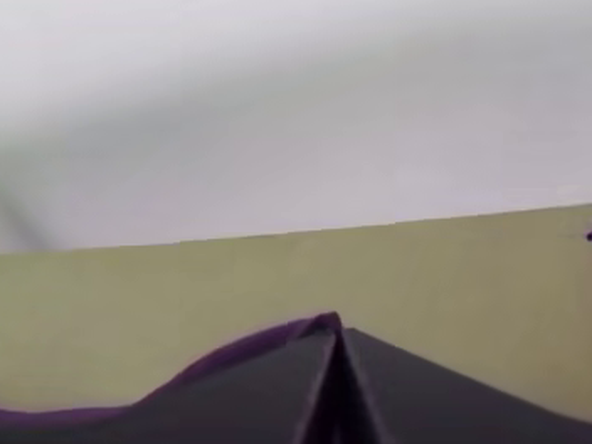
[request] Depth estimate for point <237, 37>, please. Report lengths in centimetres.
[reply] Roughly 46.8 centimetres from the viewpoint.
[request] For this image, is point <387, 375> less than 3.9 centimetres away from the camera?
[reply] nope
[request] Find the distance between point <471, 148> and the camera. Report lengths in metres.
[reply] About 0.466 metres from the camera.
